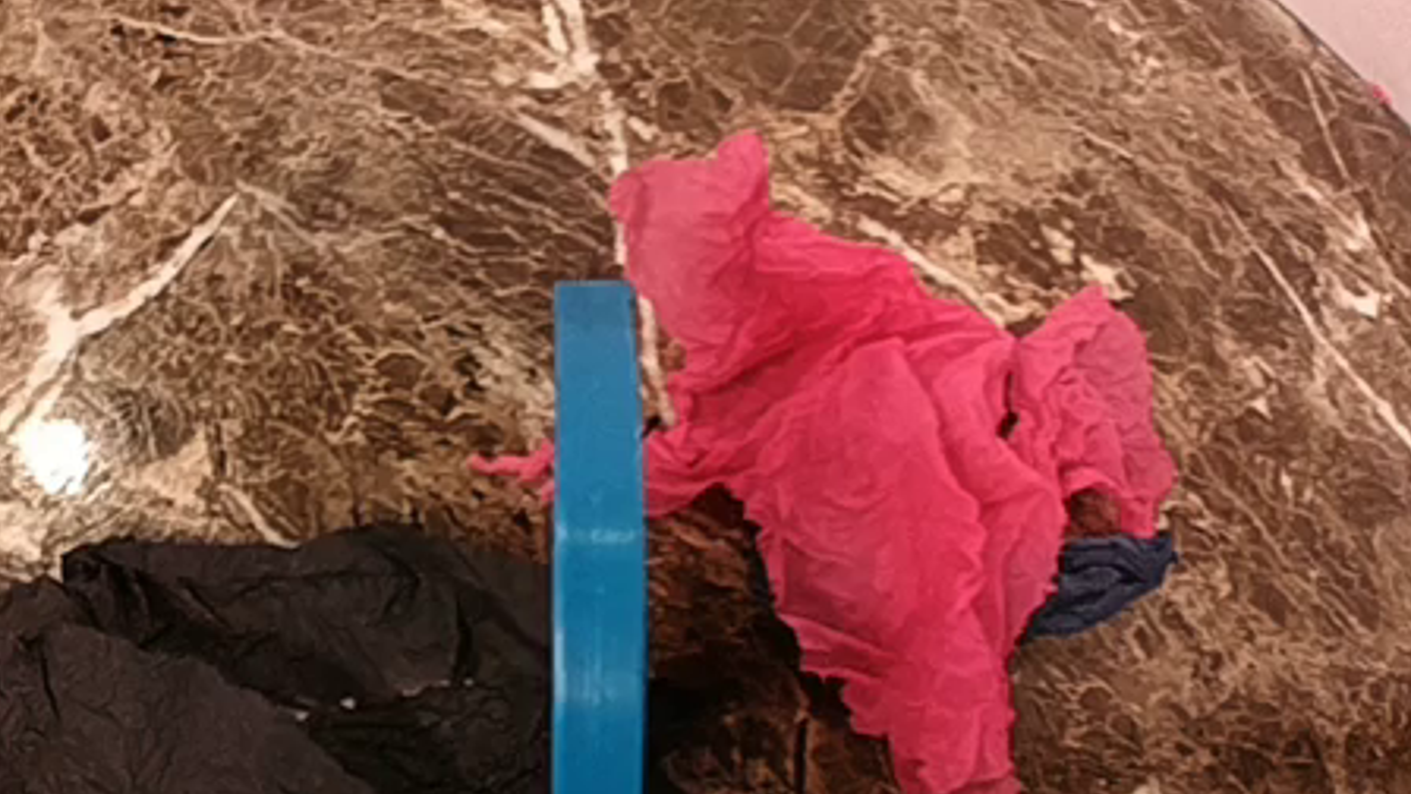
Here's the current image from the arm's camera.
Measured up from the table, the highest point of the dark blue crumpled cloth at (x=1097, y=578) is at 22 millimeters.
